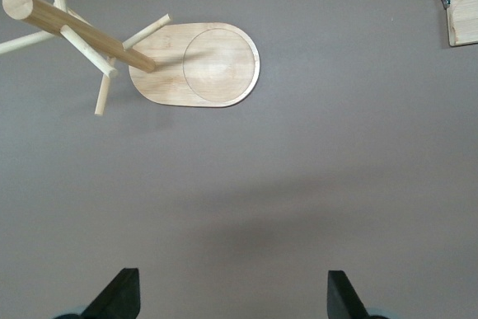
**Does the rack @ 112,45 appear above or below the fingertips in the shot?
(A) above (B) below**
A

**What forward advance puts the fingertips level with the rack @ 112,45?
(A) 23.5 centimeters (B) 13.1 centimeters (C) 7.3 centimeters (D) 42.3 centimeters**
A

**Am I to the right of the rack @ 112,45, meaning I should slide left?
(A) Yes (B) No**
A

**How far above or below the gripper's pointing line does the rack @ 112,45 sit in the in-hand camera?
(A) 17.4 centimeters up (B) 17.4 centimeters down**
A

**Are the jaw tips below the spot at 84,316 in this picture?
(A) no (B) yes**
A

